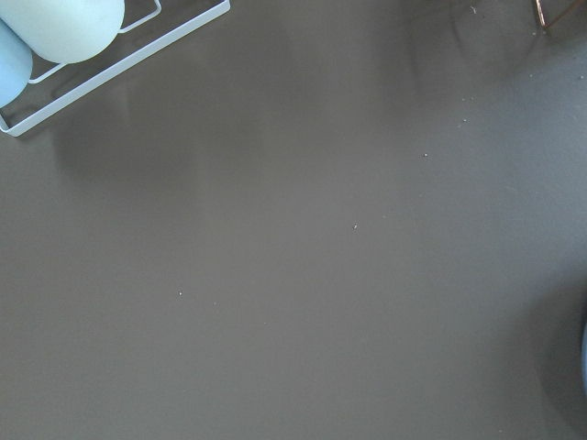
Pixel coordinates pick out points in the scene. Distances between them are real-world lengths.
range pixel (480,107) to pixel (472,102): 0.3 in
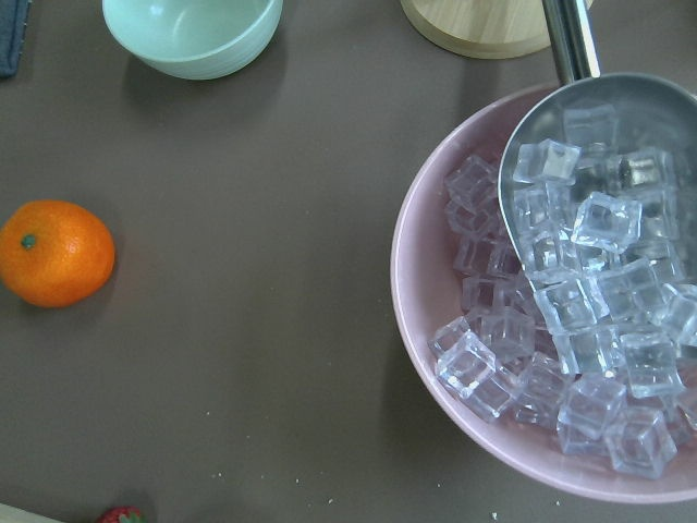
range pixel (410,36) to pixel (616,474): 12.8 in
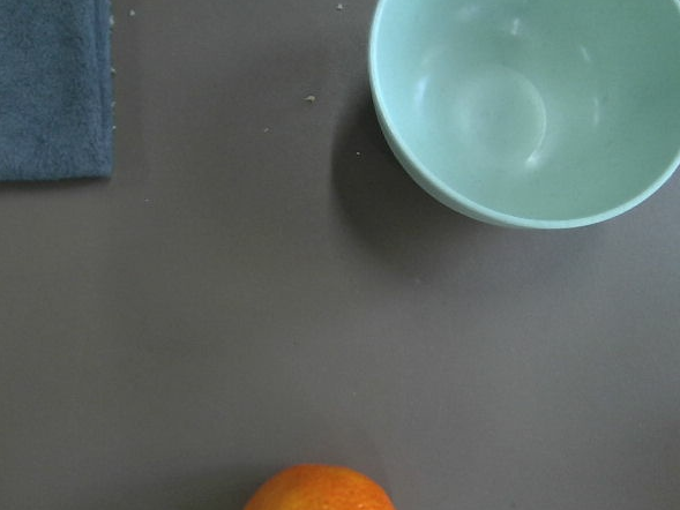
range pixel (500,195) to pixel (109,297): 7.4 in
